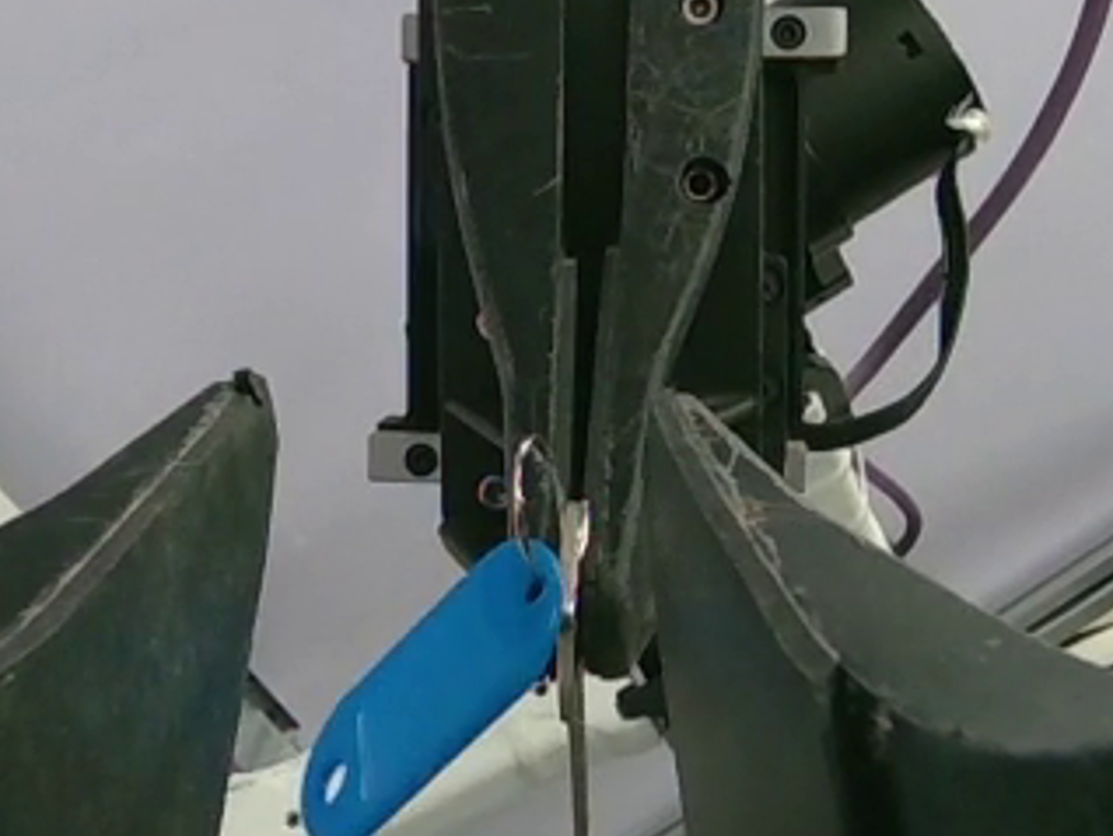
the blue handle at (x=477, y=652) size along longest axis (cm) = 4.2
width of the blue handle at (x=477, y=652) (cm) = 1.4
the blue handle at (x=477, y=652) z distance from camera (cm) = 16.2
